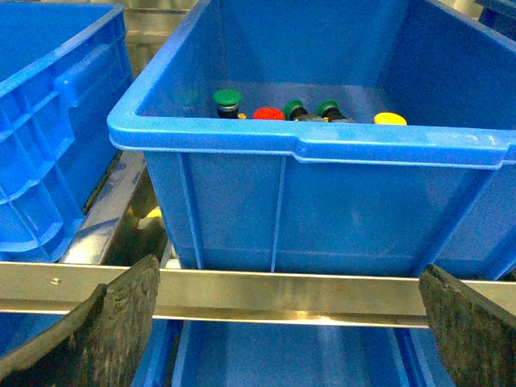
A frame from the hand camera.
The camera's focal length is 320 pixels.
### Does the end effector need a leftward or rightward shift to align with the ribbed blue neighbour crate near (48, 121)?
Hmm, left.

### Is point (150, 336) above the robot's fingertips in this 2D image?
No.

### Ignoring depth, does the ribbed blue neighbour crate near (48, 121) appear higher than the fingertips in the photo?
Yes.

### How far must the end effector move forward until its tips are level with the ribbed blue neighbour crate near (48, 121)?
Estimated 20.5 centimetres.

